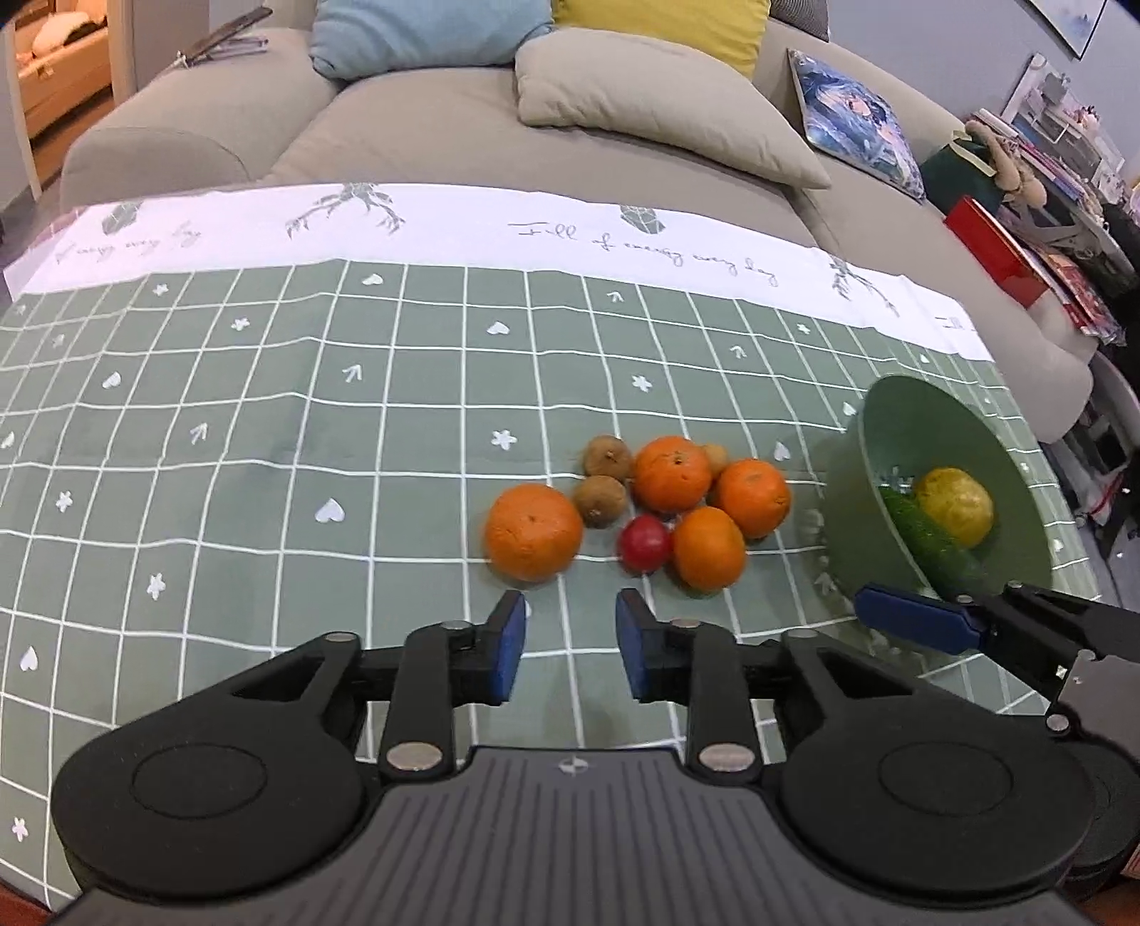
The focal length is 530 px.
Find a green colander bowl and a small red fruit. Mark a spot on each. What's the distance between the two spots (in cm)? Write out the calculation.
Green colander bowl: pixel (1012, 471), depth ≈ 29.4 cm
Small red fruit: pixel (643, 543), depth ≈ 26.2 cm
Difference across the image ≈ 29.3 cm
Depth difference = 29.4 - 26.2 = 3.2 cm
Total distance = sqrt(difference across the image^2 + depth difference^2) = sqrt(29.3^2 + 3.2^2) = 29.5 cm
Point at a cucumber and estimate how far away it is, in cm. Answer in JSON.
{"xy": [930, 538], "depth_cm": 23.6}
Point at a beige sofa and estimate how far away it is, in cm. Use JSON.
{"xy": [442, 122], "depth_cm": 54.3}
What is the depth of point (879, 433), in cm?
33.4
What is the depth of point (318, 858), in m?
0.037
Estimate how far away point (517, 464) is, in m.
0.294
